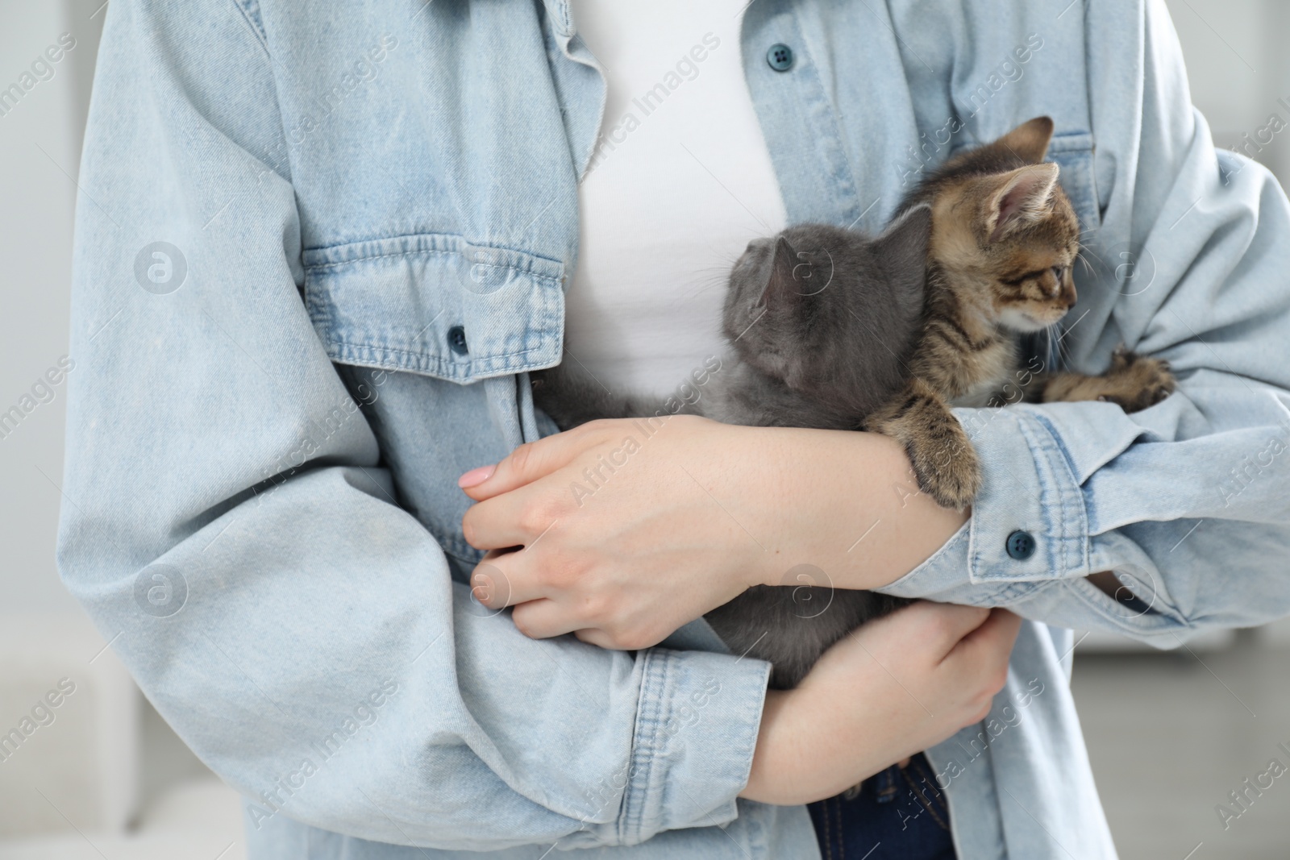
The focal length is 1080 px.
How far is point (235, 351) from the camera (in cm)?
46.4
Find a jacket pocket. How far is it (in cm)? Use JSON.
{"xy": [435, 305], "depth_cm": 51.3}
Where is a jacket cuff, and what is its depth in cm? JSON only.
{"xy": [1012, 515], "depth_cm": 50.9}
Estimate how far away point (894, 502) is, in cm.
50.6
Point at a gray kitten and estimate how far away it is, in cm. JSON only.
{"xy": [792, 375], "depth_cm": 55.9}
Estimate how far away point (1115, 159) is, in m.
0.545
